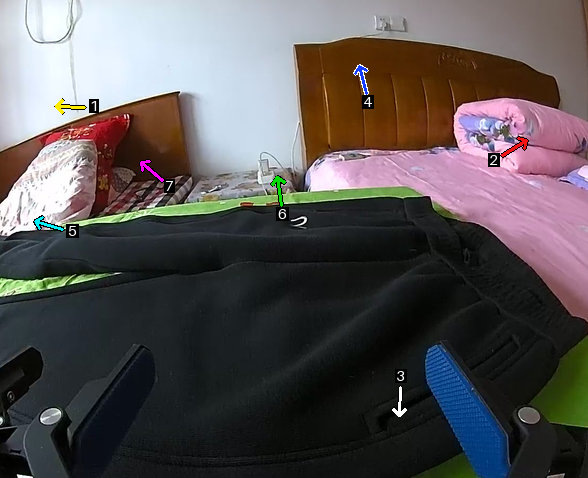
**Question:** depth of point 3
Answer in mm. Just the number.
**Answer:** 186

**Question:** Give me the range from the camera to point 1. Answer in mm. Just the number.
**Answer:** 1450

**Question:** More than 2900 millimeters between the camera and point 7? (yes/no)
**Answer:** No.

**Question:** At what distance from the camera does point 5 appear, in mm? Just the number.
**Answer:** 1030

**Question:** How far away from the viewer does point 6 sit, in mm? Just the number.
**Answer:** 1531

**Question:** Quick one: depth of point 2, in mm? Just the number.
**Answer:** 1082

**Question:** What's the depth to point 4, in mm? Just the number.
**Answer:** 1478

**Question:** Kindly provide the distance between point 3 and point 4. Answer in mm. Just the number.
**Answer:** 1659

